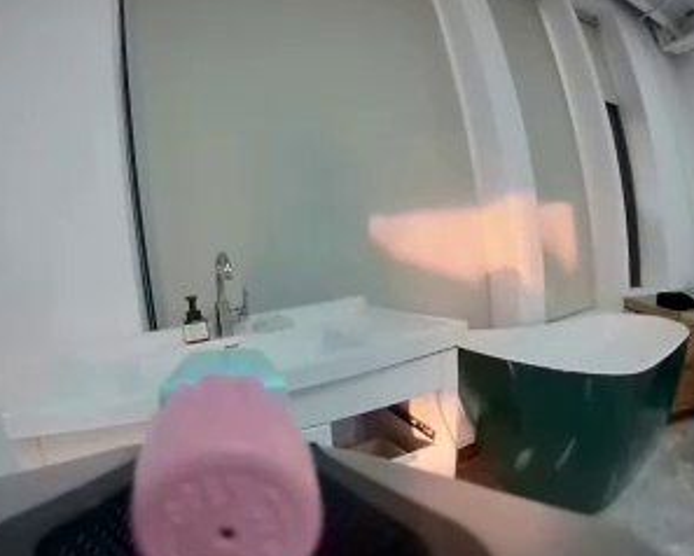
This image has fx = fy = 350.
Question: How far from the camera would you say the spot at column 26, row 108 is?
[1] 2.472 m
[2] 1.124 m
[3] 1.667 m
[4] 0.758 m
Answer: 4

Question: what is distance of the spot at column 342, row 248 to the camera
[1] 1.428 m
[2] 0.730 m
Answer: 1

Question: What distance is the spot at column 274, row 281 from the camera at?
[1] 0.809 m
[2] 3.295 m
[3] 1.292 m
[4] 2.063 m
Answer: 3

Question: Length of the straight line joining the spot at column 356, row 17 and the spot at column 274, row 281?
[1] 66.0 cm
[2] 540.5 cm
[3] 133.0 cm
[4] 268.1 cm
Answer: 3

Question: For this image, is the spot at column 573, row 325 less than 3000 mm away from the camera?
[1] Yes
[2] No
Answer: 1

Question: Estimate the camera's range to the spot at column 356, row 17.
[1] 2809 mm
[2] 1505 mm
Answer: 2

